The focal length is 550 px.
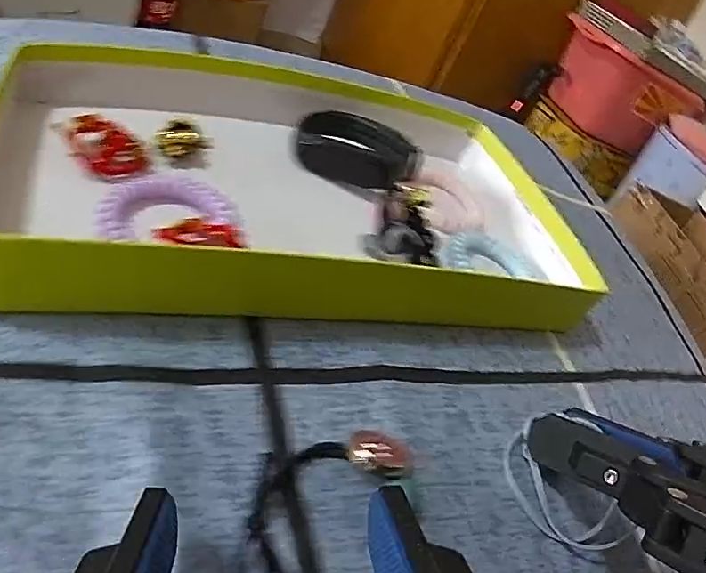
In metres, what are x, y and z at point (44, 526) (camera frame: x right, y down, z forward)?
(-0.075, 0.058, 0.110)

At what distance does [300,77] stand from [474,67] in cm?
92.5

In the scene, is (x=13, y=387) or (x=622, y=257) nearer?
(x=13, y=387)

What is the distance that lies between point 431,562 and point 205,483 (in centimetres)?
7.5

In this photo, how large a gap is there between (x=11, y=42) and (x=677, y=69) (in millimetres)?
1119

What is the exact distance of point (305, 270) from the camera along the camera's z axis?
17.7 cm

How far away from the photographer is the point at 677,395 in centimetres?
28.4

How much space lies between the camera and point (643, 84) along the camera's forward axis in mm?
936

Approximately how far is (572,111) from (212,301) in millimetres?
1086

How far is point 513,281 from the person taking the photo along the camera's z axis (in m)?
0.218

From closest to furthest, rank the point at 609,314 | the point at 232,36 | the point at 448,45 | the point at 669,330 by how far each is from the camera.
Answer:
the point at 609,314 → the point at 669,330 → the point at 448,45 → the point at 232,36

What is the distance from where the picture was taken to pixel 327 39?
1701 millimetres

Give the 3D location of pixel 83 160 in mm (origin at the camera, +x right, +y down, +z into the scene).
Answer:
(-108, -55, 202)

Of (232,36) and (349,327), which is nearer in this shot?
(349,327)

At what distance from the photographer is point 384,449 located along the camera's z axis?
0.161m

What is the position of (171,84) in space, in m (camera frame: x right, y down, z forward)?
(-0.089, -0.107, 0.259)

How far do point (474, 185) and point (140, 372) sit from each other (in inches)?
9.94

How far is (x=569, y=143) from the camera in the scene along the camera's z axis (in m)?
1.059

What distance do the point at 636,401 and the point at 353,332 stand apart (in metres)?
0.165

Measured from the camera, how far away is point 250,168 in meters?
0.253

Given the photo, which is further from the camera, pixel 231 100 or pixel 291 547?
pixel 231 100

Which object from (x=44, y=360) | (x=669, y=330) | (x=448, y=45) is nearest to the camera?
(x=44, y=360)

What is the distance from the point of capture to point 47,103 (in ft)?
0.771
